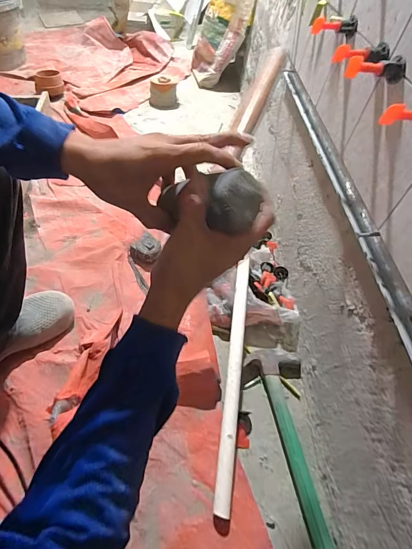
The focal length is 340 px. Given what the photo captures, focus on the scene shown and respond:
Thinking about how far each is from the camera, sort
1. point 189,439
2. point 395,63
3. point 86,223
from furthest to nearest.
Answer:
point 86,223, point 189,439, point 395,63

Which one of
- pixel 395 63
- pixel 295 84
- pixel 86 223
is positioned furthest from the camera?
pixel 86 223

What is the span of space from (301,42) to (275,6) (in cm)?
40.3

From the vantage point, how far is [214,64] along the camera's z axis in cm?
129.3

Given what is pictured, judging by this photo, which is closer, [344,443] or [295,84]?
[344,443]

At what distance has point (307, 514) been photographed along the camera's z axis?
641mm

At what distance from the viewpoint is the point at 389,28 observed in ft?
1.32

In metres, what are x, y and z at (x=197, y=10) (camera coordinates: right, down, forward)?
(-0.034, -1.542, 1.671)

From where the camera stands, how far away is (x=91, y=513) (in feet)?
0.95

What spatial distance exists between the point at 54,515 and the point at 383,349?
15.99 inches

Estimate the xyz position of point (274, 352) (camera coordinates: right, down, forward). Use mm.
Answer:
(123, 135, 755)

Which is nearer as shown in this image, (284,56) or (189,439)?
(284,56)

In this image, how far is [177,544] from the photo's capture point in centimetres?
59.5

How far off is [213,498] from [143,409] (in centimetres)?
39.4

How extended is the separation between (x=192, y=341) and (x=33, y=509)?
460 millimetres

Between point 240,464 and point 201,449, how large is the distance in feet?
0.22

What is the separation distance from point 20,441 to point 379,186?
0.68 meters

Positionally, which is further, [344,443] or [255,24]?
[255,24]

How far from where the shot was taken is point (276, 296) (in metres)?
0.80

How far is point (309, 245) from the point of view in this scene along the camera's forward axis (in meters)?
0.70

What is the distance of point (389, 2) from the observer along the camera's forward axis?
400mm

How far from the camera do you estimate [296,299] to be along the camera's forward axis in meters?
0.77

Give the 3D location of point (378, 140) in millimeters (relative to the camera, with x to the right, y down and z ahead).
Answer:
(217, -180, 447)
